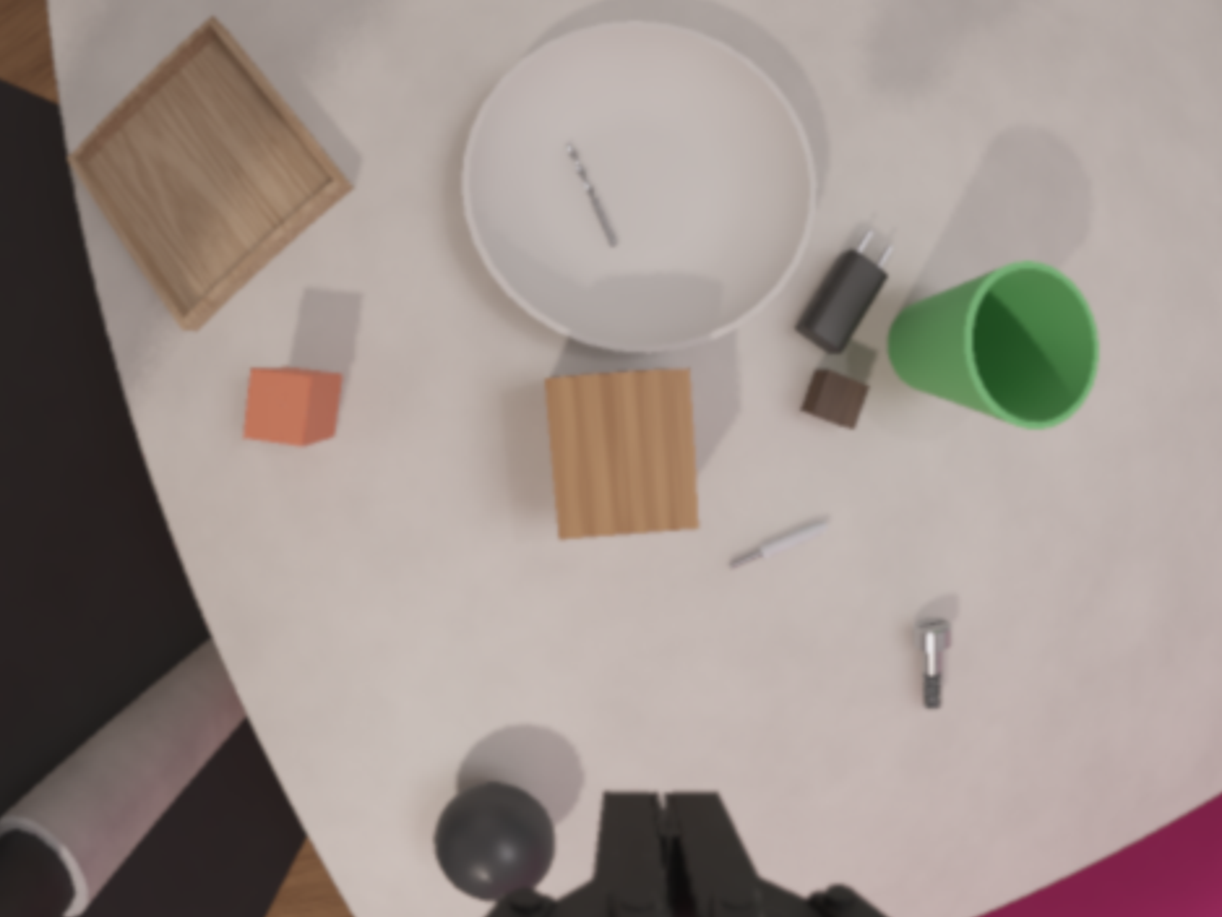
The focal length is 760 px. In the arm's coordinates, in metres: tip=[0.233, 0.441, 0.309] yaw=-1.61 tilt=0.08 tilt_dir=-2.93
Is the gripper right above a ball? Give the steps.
Ball: at (493, 840)
Spot straight below the gripper: (606, 542)
Error right in the image ~ -0.055 m
Error up in the image ~ -0.138 m
Image right, in the arm's axes = (cos(yaw), sin(yaw)) = (cos(-1.61), sin(-1.61)) = (-0.039, -0.999)
Image up, in the arm's axes = (-sin(yaw), cos(yaw)) = (0.999, -0.039)
Move = error right * image right + error up * image up = -0.055 * (-0.039, -0.999) + (-0.138) * (0.999, -0.039) = (-0.136, 0.060) m
Target = tip + move = (0.233, 0.441) + (-0.136, 0.060) = (0.097, 0.501) m
Length of the move = sqrt((-0.136)**2 + 0.060**2) = 0.149 m
Lined up (within 0.02 m)? 0.149 >= 0.02, so no
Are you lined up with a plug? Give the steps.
Plug: at (782, 543)
Spot straight below the gripper: (606, 542)
Error right in the image ~ 0.089 m
Error up in the image ~ 0.003 m
Image right, in the arm's axes = (cos(yaw), sin(yaw)) = (cos(-1.61), sin(-1.61)) = (-0.039, -0.999)
Image up, in the arm's axes = (-sin(yaw), cos(yaw)) = (0.999, -0.039)
Move = error right * image right + error up * image up = 0.089 * (-0.039, -0.999) + 0.003 * (0.999, -0.039) = (0.000, -0.089) m
Target = tip + move = (0.233, 0.441) + (0.000, -0.089) = (0.233, 0.352) m
Length of the move = sqrt(0.000**2 + (-0.089)**2) = 0.089 m
Lined up (within 0.02 m)? 0.089 >= 0.02, so no
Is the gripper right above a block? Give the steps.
Block: at (624, 451)
Spot straight below the gripper: (606, 542)
Error right in the image ~ 0.003 m
Error up in the image ~ 0.052 m
Image right, in the arm's axes = (cos(yaw), sin(yaw)) = (cos(-1.61), sin(-1.61)) = (-0.039, -0.999)
Image up, in the arm's axes = (-sin(yaw), cos(yaw)) = (0.999, -0.039)
Move = error right * image right + error up * image up = 0.003 * (-0.039, -0.999) + 0.052 * (0.999, -0.039) = (0.052, -0.005) m
Target = tip + move = (0.233, 0.441) + (0.052, -0.005) = (0.285, 0.436) m
Length of the move = sqrt(0.052**2 + (-0.005)**2) = 0.052 m
Lined up (within 0.02 m)? 0.052 >= 0.02, so no
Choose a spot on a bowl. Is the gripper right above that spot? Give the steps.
Bowl: at (657, 178)
Spot straight below the gripper: (606, 542)
Error right in the image ~ 0.019 m
Error up in the image ~ 0.182 m
Image right, in the arm's axes = (cos(yaw), sin(yaw)) = (cos(-1.61), sin(-1.61)) = (-0.039, -0.999)
Image up, in the arm's axes = (-sin(yaw), cos(yaw)) = (0.999, -0.039)
Move = error right * image right + error up * image up = 0.019 * (-0.039, -0.999) + 0.182 * (0.999, -0.039) = (0.181, -0.026) m
Target = tip + move = (0.233, 0.441) + (0.181, -0.026) = (0.414, 0.415) m
Length of the move = sqrt(0.181**2 + (-0.026)**2) = 0.183 m
Lined up (within 0.02 m)? 0.183 >= 0.02, so no
